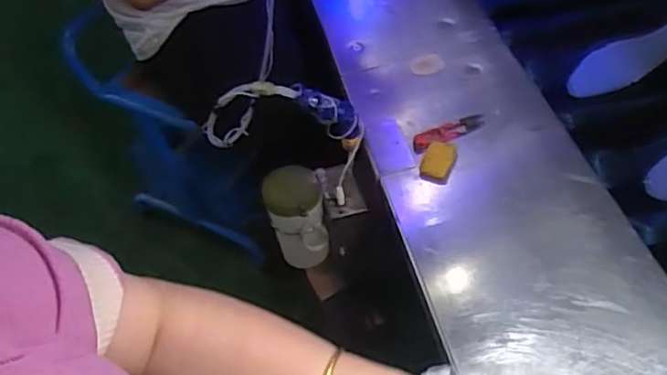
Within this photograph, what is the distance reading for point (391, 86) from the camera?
842 millimetres

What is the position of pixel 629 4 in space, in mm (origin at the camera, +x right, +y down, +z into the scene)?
(498, -308, 1020)

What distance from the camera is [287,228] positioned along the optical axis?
2.640 feet

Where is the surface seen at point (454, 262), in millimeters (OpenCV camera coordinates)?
(131, 80, 655)

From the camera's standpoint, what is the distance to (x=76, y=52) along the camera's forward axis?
49.64 inches

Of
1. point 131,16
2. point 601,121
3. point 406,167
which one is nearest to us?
point 406,167

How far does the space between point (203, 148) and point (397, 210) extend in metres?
0.80

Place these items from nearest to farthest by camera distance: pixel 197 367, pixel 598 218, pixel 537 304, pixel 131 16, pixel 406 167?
pixel 197 367, pixel 537 304, pixel 598 218, pixel 406 167, pixel 131 16

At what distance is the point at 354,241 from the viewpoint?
2.755 feet

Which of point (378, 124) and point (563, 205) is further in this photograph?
point (378, 124)

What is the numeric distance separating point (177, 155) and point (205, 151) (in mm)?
72

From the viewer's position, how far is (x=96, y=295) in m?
0.33

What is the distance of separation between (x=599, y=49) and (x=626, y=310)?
0.43m

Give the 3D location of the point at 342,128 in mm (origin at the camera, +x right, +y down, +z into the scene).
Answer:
(11, -72, 744)

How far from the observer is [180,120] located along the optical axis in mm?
1215

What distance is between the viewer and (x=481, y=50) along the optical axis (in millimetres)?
861

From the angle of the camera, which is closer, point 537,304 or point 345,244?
point 537,304

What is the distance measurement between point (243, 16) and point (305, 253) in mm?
545

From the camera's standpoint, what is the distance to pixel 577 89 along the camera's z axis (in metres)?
0.87

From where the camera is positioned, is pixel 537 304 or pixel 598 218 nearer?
pixel 537 304

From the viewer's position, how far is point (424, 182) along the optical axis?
0.73 metres

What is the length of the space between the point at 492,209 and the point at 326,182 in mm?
231

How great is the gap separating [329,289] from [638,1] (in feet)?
2.33
